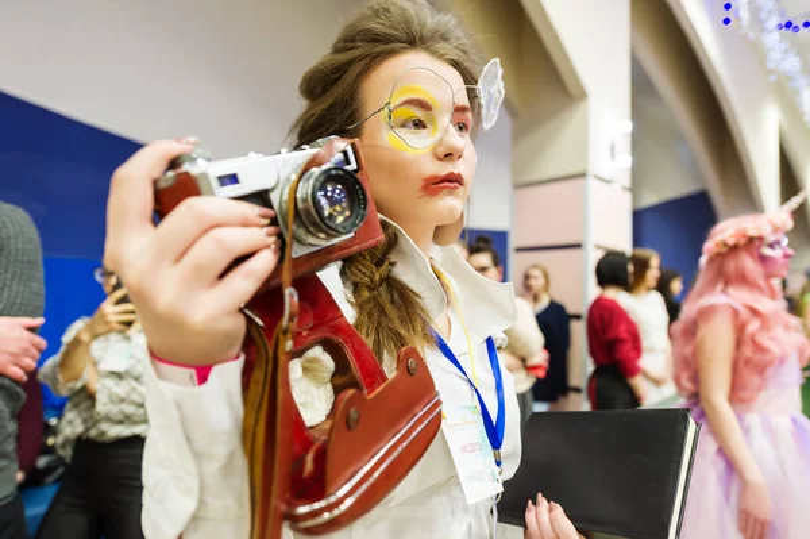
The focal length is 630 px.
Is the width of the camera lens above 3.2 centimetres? yes
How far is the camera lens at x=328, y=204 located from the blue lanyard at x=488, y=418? 30.0 centimetres
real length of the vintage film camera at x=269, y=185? 14.0 centimetres
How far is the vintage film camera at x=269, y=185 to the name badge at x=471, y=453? 29.8 centimetres
